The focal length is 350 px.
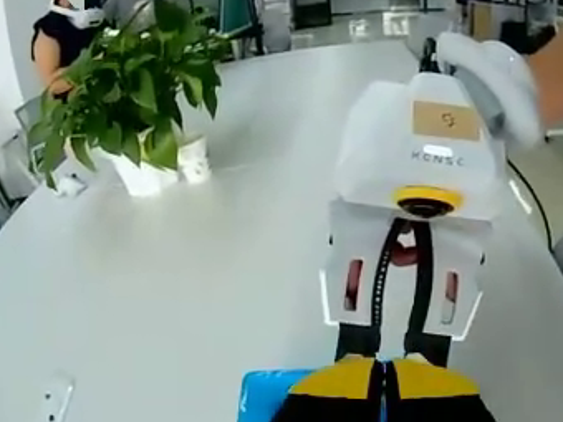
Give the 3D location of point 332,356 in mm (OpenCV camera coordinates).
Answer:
(40, 134, 300)

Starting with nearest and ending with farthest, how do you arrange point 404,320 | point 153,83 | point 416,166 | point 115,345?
point 416,166 < point 404,320 < point 115,345 < point 153,83

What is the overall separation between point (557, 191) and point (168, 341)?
181.5cm

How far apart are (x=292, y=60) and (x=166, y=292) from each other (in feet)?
3.961

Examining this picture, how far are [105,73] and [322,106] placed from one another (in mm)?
526

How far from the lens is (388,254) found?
6.74 inches

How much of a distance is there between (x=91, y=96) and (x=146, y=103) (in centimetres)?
12.4

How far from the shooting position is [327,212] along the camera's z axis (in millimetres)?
475

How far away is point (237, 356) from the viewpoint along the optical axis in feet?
1.067

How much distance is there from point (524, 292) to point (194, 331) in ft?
1.163

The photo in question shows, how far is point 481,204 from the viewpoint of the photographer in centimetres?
11.6

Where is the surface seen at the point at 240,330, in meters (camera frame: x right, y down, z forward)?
(-0.047, 0.123, 0.351)

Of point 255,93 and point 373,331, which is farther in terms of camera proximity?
point 255,93

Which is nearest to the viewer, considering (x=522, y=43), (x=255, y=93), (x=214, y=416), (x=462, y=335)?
(x=462, y=335)

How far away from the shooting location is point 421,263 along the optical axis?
16.5 cm

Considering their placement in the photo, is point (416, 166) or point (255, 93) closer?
point (416, 166)

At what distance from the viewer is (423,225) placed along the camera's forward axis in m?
0.167

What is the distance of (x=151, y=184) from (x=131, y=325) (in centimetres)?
31.2

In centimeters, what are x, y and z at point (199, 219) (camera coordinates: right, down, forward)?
(-12.9, 1.3, 53.5)

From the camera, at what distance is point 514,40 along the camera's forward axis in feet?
11.620

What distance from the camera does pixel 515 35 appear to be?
351.7cm

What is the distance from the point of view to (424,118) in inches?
4.51

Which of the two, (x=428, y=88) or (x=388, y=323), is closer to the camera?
(x=428, y=88)
